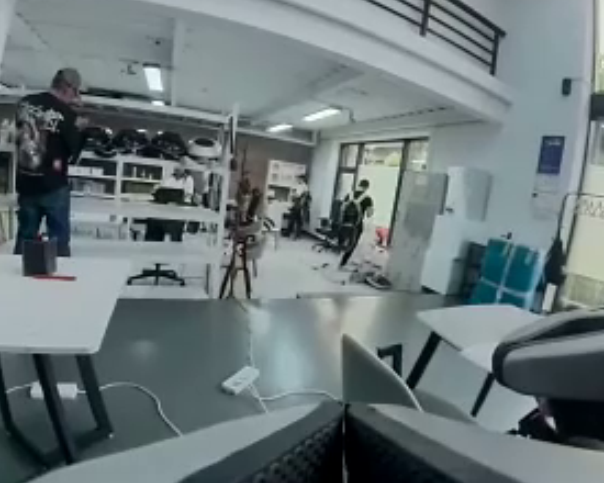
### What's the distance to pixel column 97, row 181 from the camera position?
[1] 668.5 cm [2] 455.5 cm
1

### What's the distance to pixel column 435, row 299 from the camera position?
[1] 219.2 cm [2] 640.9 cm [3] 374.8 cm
3

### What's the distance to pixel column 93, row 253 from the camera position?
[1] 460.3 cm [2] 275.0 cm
2

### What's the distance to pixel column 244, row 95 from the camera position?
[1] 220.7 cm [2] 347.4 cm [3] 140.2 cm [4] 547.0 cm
4

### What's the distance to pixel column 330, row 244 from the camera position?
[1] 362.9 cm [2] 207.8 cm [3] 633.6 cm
3

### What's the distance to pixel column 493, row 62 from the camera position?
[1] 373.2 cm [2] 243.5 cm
1

